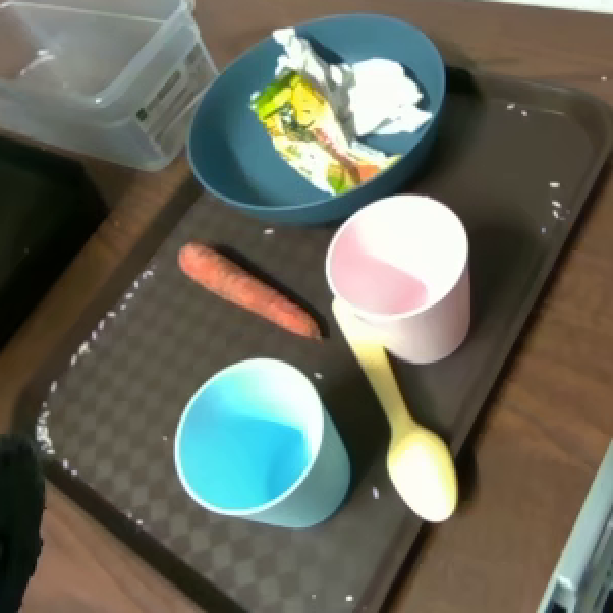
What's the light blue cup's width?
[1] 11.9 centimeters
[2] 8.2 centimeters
2
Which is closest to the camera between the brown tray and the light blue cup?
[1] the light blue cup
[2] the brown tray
1
